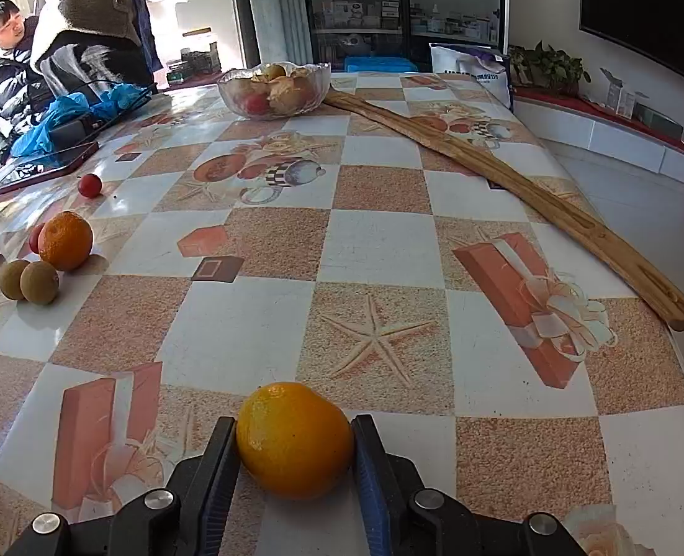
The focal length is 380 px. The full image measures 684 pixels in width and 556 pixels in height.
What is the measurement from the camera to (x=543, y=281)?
0.592ft

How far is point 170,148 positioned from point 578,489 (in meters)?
0.404

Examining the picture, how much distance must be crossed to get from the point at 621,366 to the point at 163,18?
173.0 cm

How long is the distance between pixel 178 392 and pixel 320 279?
84 millimetres

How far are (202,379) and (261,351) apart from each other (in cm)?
2.7

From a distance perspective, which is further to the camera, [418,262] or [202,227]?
[202,227]

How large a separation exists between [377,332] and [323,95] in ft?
1.014

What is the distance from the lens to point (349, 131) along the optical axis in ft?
1.104

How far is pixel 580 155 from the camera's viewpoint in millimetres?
1646

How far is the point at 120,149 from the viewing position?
0.359m

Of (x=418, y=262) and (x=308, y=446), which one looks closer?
(x=308, y=446)

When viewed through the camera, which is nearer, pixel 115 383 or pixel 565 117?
pixel 115 383

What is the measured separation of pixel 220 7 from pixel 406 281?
155.3 centimetres

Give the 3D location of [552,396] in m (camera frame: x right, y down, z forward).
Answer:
(0.086, 0.044, 0.131)

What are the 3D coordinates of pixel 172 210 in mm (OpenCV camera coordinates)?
(-113, -49, 240)

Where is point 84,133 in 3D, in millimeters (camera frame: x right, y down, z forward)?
(-333, -208, 405)

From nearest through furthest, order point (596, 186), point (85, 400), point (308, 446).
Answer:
1. point (308, 446)
2. point (85, 400)
3. point (596, 186)

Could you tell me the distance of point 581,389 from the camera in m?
0.133

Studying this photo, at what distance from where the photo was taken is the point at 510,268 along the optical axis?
0.616 feet

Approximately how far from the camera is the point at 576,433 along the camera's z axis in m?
0.118

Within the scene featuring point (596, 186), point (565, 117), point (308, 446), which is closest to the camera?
point (308, 446)

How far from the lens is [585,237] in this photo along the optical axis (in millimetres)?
191

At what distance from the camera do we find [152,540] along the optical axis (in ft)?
0.174
